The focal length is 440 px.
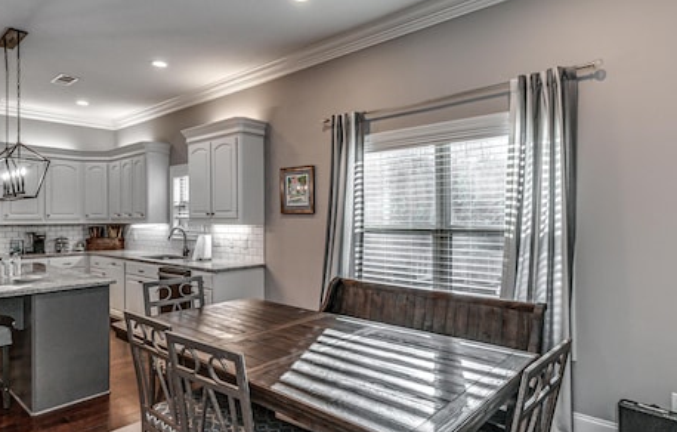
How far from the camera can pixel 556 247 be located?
260 cm

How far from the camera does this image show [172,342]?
1.54m

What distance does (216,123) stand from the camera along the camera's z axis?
4706 millimetres

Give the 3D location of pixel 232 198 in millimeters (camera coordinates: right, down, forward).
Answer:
(-1094, -170, 4565)

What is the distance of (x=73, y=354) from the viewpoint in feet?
10.7

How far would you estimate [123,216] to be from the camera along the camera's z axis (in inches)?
248

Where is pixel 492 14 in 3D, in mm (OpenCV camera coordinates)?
(1052, -1370, 3071)

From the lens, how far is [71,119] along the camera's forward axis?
6.67 meters

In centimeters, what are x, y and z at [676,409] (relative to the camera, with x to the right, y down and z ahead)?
(180, 103, 233)

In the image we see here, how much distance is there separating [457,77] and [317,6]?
3.84 feet

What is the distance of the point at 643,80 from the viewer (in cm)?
248

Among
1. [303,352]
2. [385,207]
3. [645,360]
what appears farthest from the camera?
[385,207]

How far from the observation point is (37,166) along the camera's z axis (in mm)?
5948

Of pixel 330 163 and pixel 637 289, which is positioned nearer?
pixel 637 289

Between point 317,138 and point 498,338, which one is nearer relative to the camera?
point 498,338

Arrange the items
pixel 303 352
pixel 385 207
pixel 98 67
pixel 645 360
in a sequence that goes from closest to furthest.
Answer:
pixel 303 352, pixel 645 360, pixel 385 207, pixel 98 67

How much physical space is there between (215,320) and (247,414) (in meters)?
1.25

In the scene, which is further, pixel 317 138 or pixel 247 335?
pixel 317 138

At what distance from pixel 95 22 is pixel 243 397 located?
3.41 meters

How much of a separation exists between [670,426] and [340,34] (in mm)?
3503

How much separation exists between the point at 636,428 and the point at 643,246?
3.19ft

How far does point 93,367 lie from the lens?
11.1 ft

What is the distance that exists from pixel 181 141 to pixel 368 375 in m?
4.96
